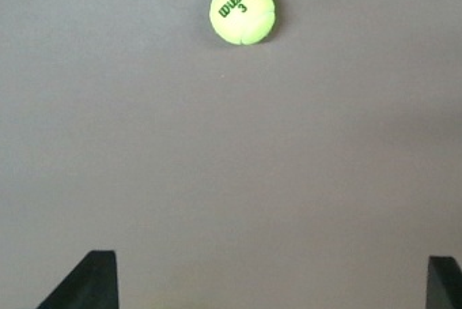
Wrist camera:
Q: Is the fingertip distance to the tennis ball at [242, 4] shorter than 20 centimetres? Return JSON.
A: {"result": false}
